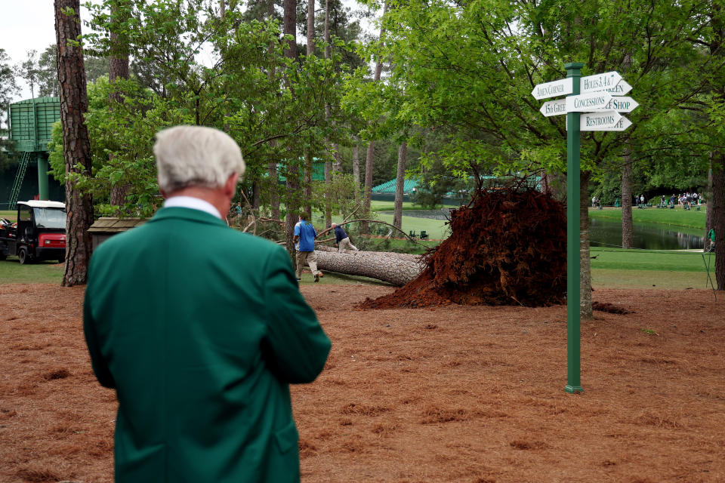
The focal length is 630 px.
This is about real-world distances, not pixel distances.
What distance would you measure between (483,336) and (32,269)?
15.8 meters

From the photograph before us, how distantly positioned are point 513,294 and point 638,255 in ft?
54.7

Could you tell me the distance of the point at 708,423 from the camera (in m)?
5.27

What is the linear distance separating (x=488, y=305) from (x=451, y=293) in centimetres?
79

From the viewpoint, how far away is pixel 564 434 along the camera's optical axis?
502 cm

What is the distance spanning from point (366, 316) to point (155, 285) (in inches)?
356

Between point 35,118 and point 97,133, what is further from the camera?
point 35,118

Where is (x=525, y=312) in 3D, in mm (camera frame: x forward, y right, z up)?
(11000, 2821, -1224)

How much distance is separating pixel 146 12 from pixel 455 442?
8.83 meters

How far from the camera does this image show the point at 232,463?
1.88 m

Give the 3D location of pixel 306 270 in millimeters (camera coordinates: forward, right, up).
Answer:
(21672, -1895, -993)

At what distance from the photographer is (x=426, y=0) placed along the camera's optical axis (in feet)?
31.1

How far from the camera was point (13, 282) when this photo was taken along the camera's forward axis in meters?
16.1

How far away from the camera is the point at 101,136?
11602 mm

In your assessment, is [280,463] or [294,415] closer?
[280,463]

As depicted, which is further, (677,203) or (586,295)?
(677,203)

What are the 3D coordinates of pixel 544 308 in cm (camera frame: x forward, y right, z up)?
(1143, 328, -120)

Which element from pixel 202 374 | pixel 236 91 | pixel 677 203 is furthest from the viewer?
pixel 677 203

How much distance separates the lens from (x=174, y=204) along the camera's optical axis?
77.2 inches

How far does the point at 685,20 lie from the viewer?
842 centimetres

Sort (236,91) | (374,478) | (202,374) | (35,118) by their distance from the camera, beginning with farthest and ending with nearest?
(35,118) > (236,91) > (374,478) > (202,374)

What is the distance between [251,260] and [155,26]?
988cm

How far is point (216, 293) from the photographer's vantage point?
187 cm
